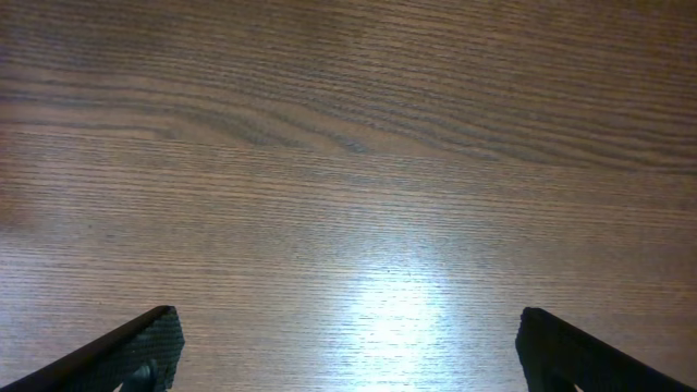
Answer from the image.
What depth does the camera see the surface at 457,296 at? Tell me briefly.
Looking through the camera, the surface at 457,296 is about 220 millimetres away.
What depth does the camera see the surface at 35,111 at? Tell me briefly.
Looking through the camera, the surface at 35,111 is about 164 millimetres away.
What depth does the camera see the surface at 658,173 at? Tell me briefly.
Looking through the camera, the surface at 658,173 is about 214 millimetres away.
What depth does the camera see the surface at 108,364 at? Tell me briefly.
Looking through the camera, the surface at 108,364 is about 68 millimetres away.
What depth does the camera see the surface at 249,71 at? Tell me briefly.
Looking through the camera, the surface at 249,71 is about 171 millimetres away.
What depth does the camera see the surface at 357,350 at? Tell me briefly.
Looking through the camera, the surface at 357,350 is about 221 millimetres away.
